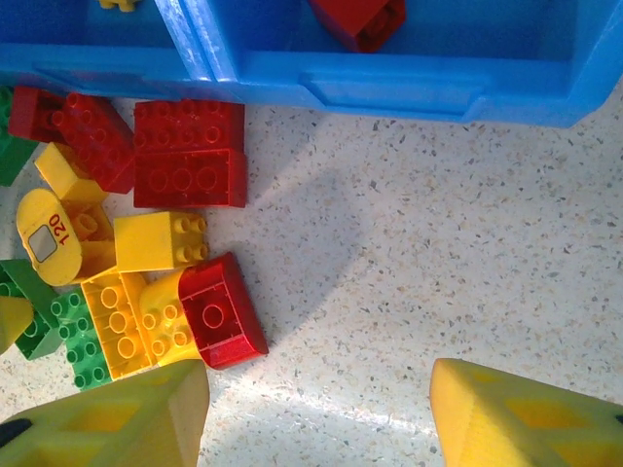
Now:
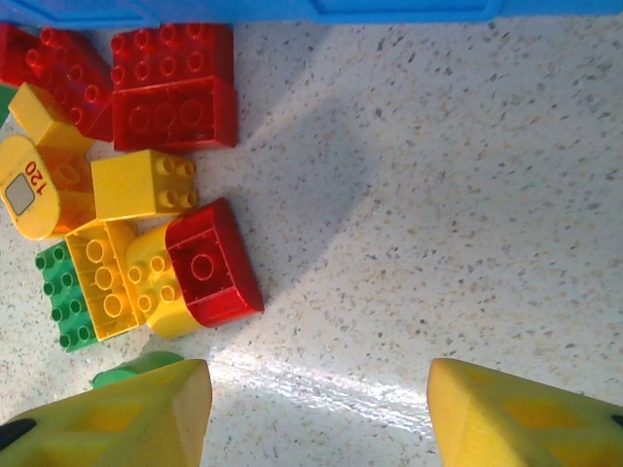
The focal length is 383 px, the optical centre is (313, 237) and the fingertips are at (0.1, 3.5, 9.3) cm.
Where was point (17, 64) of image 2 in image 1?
[42, 122]
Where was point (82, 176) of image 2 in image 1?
[99, 225]
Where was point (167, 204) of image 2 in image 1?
[184, 260]
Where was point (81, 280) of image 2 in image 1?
[96, 324]
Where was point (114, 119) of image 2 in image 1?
[135, 178]
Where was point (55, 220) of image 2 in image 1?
[77, 269]
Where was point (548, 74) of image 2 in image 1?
[516, 162]
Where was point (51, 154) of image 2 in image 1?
[73, 206]
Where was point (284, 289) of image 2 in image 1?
[287, 335]
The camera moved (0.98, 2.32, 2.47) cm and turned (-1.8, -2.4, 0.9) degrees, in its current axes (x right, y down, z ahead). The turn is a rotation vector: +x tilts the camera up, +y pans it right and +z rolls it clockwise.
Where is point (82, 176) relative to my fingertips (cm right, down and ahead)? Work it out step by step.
Same point in image 1: (99, 225)
Lens distortion: small
Corrected for the turn = (99, 225) rotated by (1.8, 2.4, -0.9) degrees = (119, 217)
Disparity in y = 217 - 176 = 41 px
Pixels from centre = 217 - 237 = -20 px
Depth = (focal length * move down - pixels from centre * move ahead) / disparity = (383 * 2.32 - (-20) * 2.47) / 41 = (888.56 - (-49.4)) / 41 = 937.96 / 41 = 22.9 cm
Right of the camera: about -14.0 cm
Down from the camera: about -3.7 cm
From the fingertips = (right, down, depth) - fingertips = (-14.0, -3.7, 22.9) - (0.1, 3.5, 9.3) = (-14.1, -7.2, 13.6) cm
Between the fingers? no
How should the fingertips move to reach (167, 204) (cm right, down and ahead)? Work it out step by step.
Same point in image 1: (184, 260)
Lens distortion: small
Corrected for the turn = (184, 260) rotated by (1.8, 2.4, -0.9) degrees = (202, 250)
Disparity in y = 250 - 204 = 46 px
Pixels from centre = 250 - 237 = 13 px
Depth = (focal length * move down - pixels from centre * move ahead) / disparity = (383 * 2.32 - 13 * 2.47) / 46 = (888.56 - 32.11) / 46 = 856.45 / 46 = 18.6 cm
Right of the camera = (x - centre x) * depth / focal length = (167 - 313) * 18.6 / 383 = -7.1 cm
Down from the camera = (y - centre y) * depth / focal length = (204 - 237) * 18.6 / 383 = -1.6 cm
From the fingertips = (right, down, depth) - fingertips = (-7.1, -1.6, 18.6) - (0.1, 3.5, 9.3) = (-7.2, -5.1, 9.3) cm
Between the fingers? no
